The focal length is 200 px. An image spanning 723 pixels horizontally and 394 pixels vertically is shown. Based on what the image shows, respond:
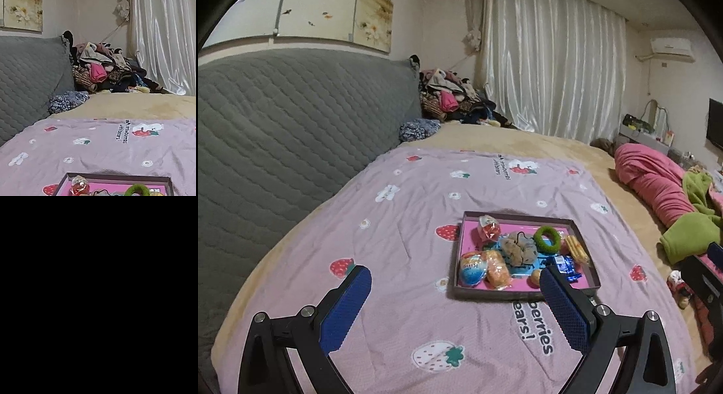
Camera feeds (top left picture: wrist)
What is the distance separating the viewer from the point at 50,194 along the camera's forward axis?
19.54 inches

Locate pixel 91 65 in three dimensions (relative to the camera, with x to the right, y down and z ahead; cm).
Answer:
(-6.7, -33.0, 199.3)

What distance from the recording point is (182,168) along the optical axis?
52.9 cm

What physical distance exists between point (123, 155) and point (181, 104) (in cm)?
83.3

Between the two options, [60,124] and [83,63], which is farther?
[83,63]

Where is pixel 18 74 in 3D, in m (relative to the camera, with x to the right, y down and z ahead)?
(-0.498, -0.168, 1.169)

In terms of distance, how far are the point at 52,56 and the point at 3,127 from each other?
2.783ft

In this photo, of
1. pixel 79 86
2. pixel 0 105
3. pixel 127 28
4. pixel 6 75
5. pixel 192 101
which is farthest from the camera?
pixel 127 28

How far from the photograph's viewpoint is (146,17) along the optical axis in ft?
8.010

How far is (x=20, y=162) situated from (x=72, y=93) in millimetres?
1015

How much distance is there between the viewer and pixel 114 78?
1.980 metres

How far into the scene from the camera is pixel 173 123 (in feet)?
2.994

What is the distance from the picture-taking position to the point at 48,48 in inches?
63.95

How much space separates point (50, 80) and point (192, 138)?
1.126m

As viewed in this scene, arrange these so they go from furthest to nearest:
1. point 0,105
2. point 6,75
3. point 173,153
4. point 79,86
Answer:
1. point 79,86
2. point 6,75
3. point 0,105
4. point 173,153

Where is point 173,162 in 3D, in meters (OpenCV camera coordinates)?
(0.244, 0.201, 0.568)

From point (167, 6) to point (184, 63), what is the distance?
2.709 ft

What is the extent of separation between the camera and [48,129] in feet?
3.146

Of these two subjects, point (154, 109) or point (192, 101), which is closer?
point (154, 109)

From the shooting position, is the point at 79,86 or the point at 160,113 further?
the point at 79,86

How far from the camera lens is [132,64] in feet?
8.338

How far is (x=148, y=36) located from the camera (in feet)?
8.122

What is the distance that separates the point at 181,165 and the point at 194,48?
226.9cm
